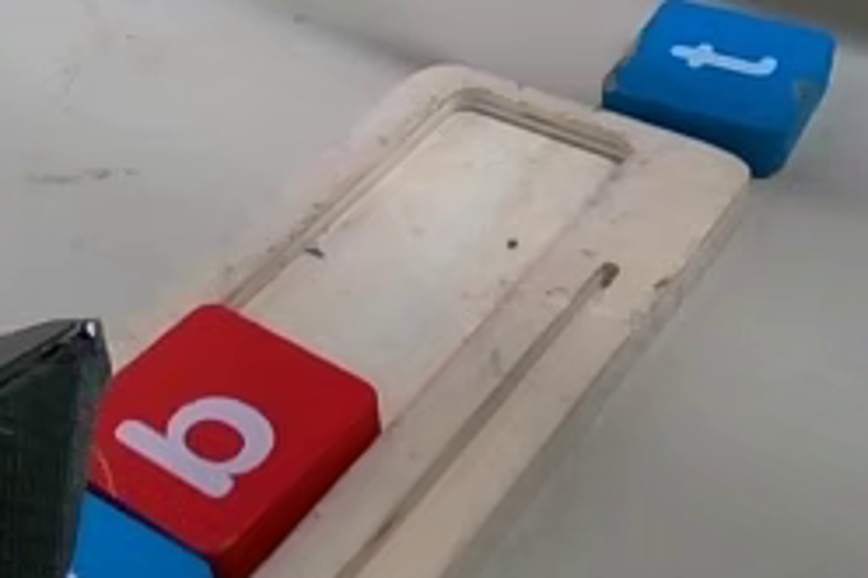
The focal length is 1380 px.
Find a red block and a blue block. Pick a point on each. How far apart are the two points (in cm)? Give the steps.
Red block: at (225, 429), depth ≈ 16.8 cm
Blue block: at (729, 78), depth ≈ 22.2 cm
Gap in the image plane ≈ 8.8 cm
Depth gap = 22.2 - 16.8 = 5.4 cm
Straight-line distance = √(gap in the image plane² + depth gap²) = √(8.8² + 5.4²) = 10.3 cm
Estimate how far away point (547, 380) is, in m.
0.19
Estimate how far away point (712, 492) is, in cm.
17.3
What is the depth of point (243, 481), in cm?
16.2
